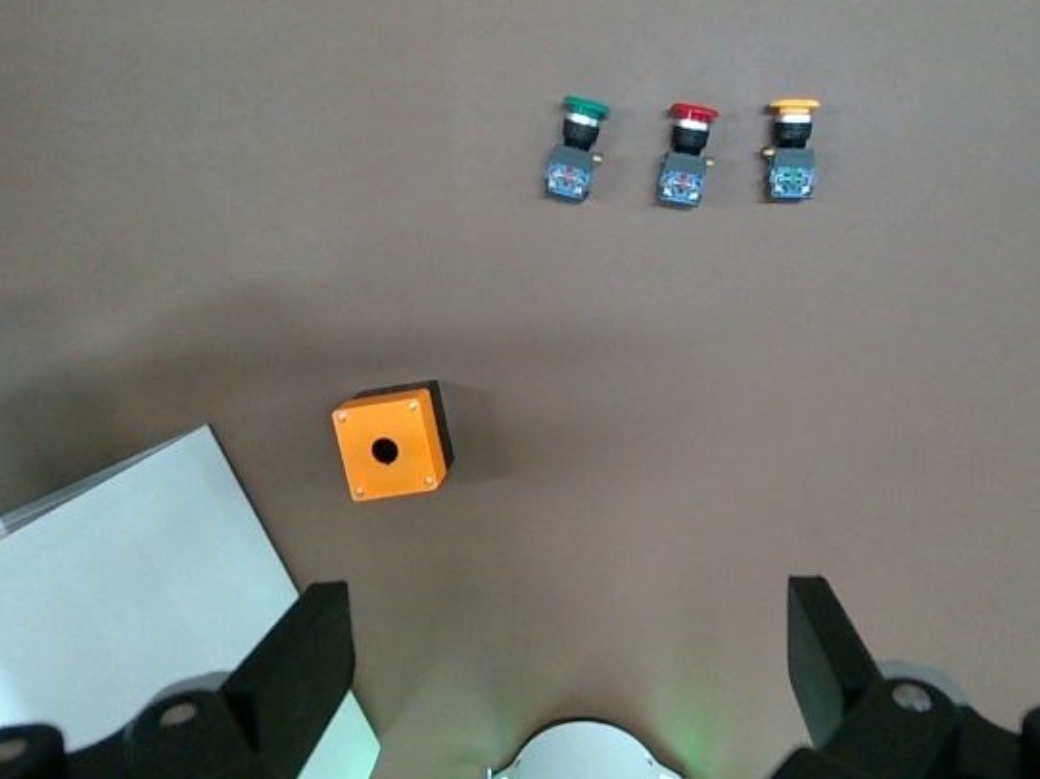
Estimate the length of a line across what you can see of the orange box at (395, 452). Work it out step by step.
Real size ≈ 9.1 cm
Edge pixels: (383, 387), (404, 494)
Size in the image = √((404 - 383)² + (494 - 387)²) = 109 px
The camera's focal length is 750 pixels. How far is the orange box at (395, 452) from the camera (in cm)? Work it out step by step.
Distance from the camera = focal length × real size / size in the image = 750 × 9.1 / 109 = 62.6 cm
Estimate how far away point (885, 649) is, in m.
0.692
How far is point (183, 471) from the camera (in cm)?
59.9
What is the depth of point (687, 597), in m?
0.686
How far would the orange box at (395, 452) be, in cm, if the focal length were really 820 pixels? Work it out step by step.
Distance from the camera = focal length × real size / size in the image = 820 × 9.1 / 109 = 68.5 cm
